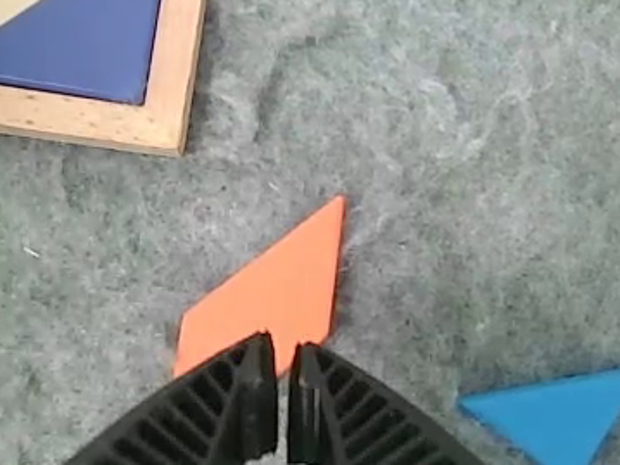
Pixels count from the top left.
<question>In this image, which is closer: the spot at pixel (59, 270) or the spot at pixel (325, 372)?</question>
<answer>The spot at pixel (325, 372), I think.</answer>
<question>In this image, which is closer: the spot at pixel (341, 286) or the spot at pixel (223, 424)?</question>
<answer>The spot at pixel (223, 424), I think.</answer>
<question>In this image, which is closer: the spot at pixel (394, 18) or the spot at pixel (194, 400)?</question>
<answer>The spot at pixel (194, 400), I think.</answer>
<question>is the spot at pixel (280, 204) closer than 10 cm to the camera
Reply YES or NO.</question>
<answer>NO</answer>
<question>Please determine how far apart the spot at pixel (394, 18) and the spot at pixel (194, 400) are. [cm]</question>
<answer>The distance is about 13.0 cm.</answer>
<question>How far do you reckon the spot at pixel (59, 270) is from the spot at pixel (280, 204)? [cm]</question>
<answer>About 5.6 cm, straight-line.</answer>
